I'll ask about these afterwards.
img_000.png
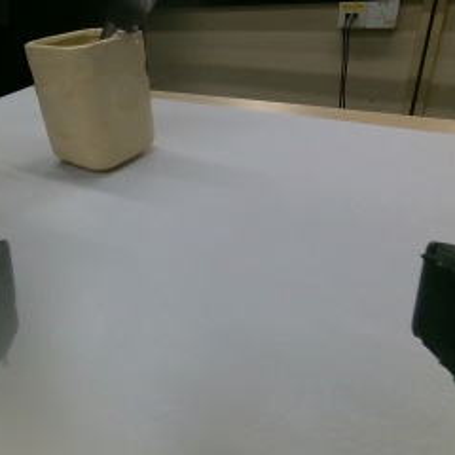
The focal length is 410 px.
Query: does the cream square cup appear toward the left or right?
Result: left
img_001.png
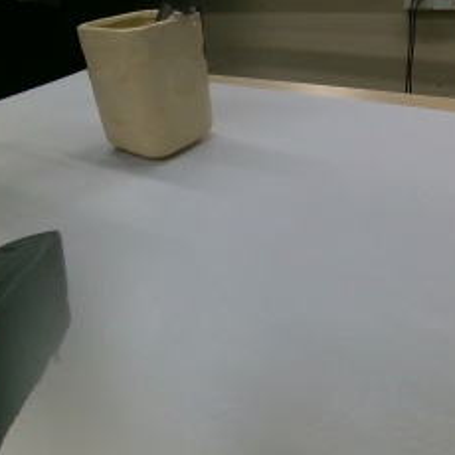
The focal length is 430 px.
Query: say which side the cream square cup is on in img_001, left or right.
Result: left
